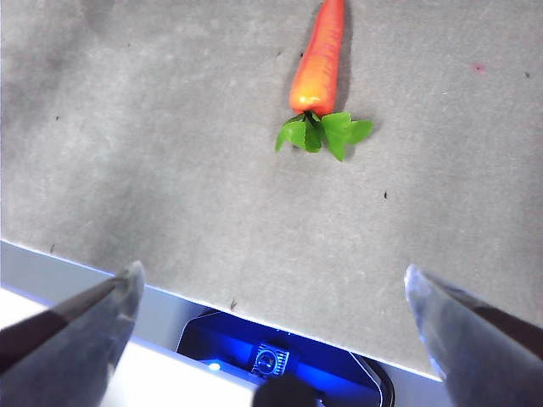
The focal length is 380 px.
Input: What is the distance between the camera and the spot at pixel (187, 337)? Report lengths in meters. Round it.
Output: It's about 0.97m away.
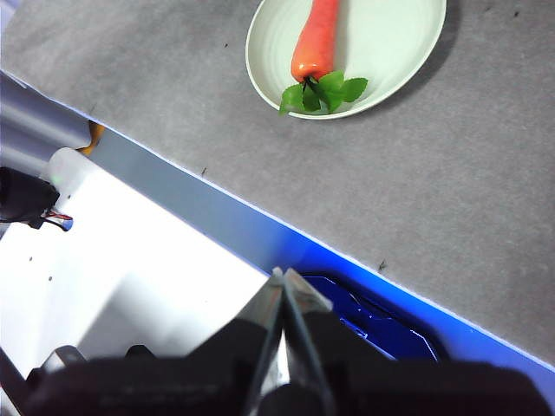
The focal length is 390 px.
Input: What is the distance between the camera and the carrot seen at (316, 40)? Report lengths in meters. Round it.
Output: It's about 0.37m away.
